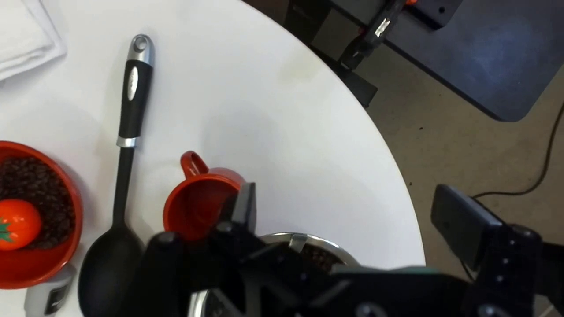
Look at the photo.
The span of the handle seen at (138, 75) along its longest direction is thirteen centimetres.
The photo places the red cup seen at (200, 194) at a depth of forty centimetres.
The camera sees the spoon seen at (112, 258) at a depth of thirty-nine centimetres.
